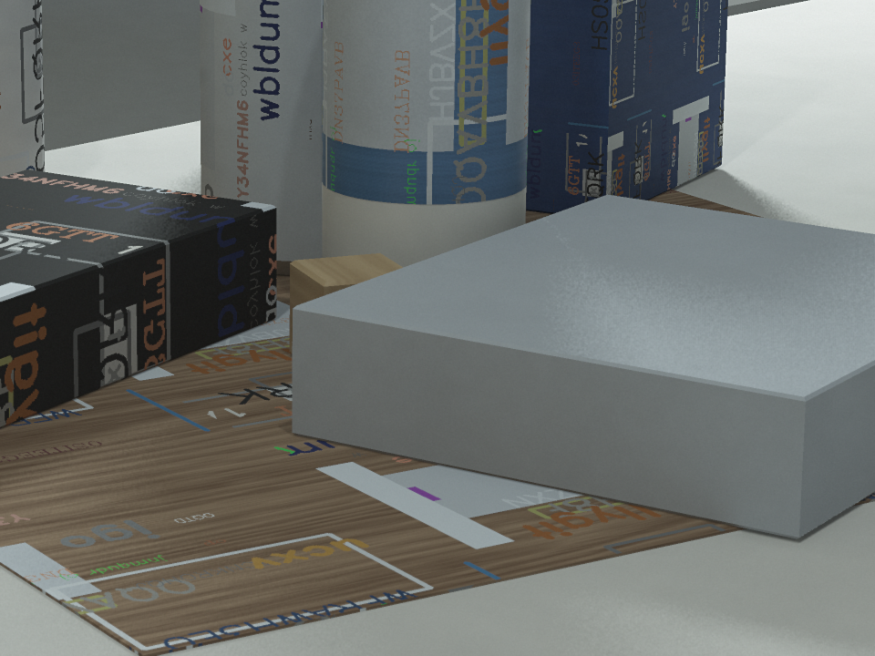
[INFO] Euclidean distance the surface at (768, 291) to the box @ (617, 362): 83 millimeters
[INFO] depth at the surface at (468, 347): 750 millimeters
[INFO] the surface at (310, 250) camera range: 941 millimeters
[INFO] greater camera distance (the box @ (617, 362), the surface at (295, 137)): the surface at (295, 137)
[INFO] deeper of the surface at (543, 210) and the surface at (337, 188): the surface at (543, 210)
